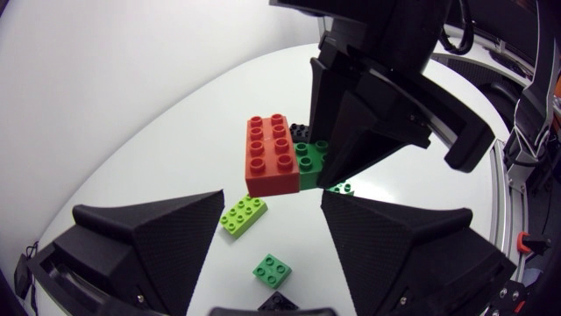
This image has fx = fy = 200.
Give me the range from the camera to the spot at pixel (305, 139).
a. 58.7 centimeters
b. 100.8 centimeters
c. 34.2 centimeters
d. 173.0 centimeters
c. 34.2 centimeters
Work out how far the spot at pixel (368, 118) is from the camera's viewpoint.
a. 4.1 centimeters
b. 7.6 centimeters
b. 7.6 centimeters
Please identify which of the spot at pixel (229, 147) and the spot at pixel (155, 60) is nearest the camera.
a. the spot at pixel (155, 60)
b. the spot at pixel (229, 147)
b. the spot at pixel (229, 147)
